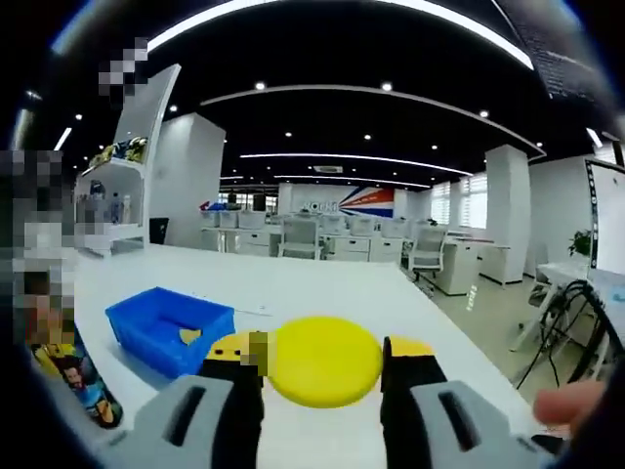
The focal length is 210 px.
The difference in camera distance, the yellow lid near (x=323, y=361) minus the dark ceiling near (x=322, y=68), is -194 cm.
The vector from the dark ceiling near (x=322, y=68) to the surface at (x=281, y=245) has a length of 237 cm.
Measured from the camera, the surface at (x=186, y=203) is 253 cm away.
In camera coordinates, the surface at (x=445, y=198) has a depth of 486 cm.
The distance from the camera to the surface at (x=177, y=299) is 34 cm.
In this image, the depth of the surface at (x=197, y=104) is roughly 236 cm.
